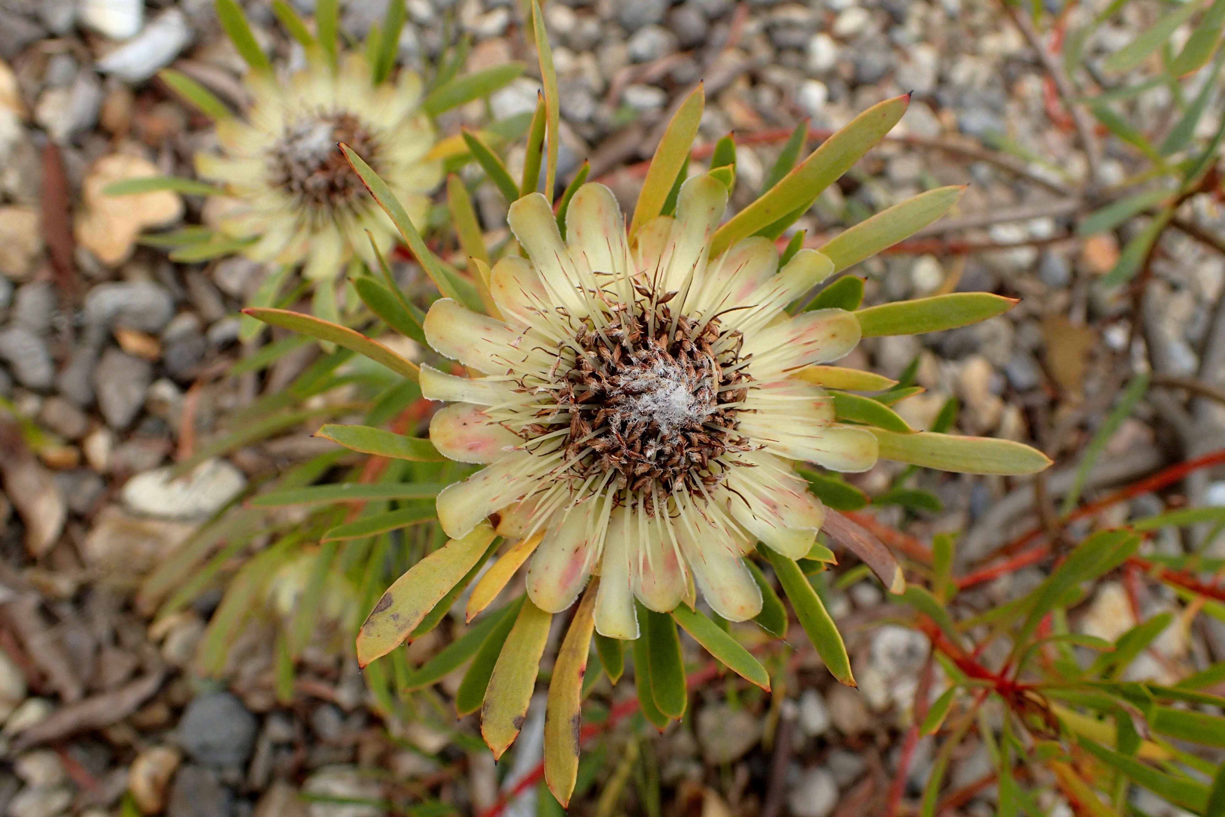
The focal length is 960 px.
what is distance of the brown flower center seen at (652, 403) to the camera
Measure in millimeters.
about 104 mm
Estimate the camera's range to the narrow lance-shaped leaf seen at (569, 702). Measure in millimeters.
about 95 mm
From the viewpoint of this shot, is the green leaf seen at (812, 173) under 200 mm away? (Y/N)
Y
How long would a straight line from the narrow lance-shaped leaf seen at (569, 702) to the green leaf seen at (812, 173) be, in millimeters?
about 58 mm
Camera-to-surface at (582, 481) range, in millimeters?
about 106 mm
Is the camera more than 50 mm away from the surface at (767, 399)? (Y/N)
Y
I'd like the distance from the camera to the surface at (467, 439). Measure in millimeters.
about 101 mm
